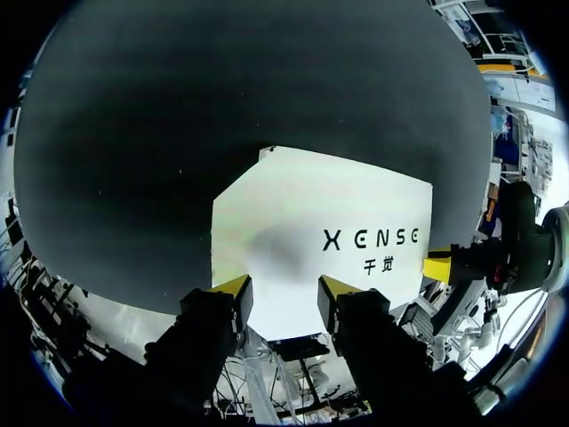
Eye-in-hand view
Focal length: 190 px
### From this vantage point, how far off is the point at (433, 152)?
21.0 centimeters.

### Say the depth of the point at (386, 175).
15.0 centimeters.

### Roughly how far is the box at (302, 222) from the point at (362, 114) in the actual scene?
13.3 centimeters.

